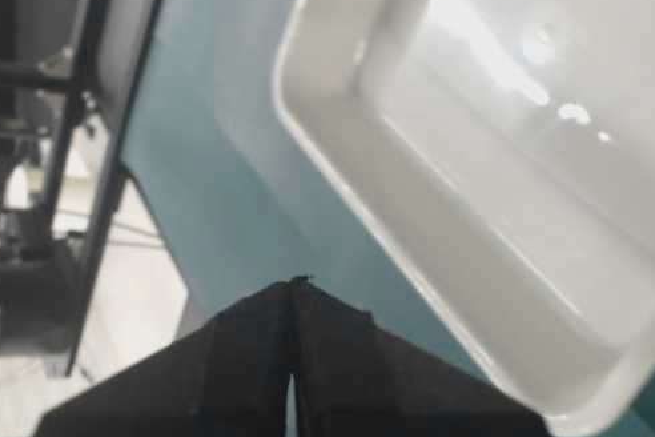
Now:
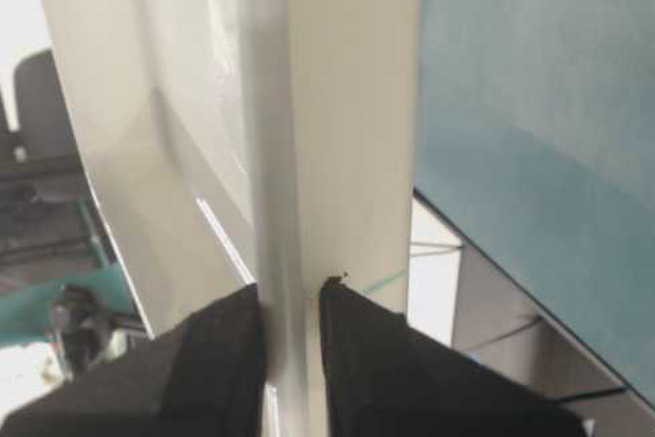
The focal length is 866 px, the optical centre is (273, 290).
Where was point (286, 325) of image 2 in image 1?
moved
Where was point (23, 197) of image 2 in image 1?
out of view
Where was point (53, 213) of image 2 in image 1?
out of view
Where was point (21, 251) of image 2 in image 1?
out of view
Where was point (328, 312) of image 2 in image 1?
on the gripper
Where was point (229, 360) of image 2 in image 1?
on the gripper
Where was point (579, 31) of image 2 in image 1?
[248, 20]
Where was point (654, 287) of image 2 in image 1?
hidden
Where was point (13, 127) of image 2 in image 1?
out of view
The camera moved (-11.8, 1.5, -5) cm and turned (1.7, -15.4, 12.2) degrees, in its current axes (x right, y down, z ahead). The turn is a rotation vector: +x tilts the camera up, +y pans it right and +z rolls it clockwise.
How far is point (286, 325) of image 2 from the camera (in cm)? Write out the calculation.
In image 1: it moved, so can't triangulate
Depth by eye: about 14.0 cm
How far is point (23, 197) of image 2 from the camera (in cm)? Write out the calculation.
In image 1: out of view, so can't triangulate
Depth by eye: about 206.7 cm
